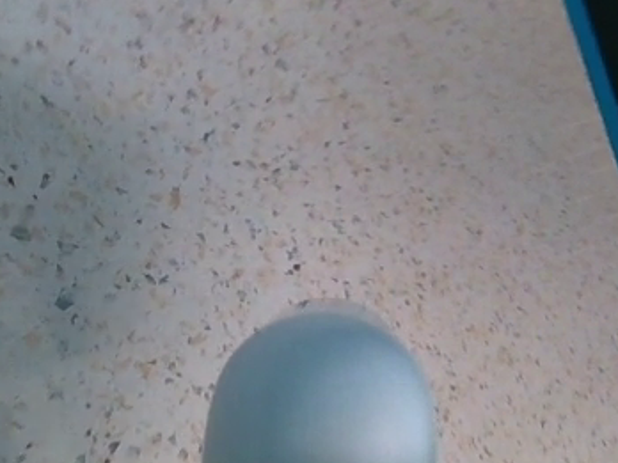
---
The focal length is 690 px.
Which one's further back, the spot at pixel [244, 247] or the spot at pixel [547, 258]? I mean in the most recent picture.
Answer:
The spot at pixel [547, 258].
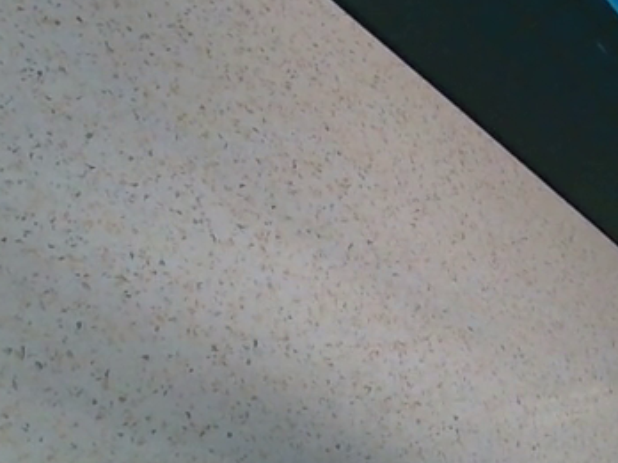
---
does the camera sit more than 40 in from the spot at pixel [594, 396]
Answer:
No.
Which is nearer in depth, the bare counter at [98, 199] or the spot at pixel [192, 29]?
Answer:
The bare counter at [98, 199].
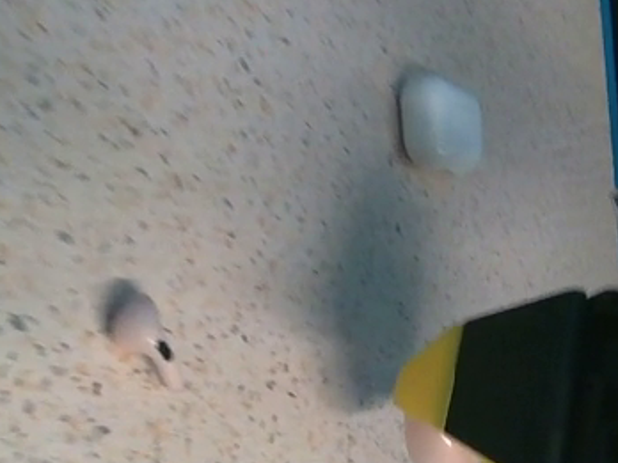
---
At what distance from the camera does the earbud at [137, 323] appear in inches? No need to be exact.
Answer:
7 in.
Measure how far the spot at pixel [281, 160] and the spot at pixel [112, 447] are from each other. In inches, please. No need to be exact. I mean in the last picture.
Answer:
5 in.
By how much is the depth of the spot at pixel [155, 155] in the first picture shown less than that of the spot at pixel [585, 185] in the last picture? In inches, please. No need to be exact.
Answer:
15 in.
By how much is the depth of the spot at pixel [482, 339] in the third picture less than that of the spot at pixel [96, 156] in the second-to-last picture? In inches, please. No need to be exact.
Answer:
5 in.
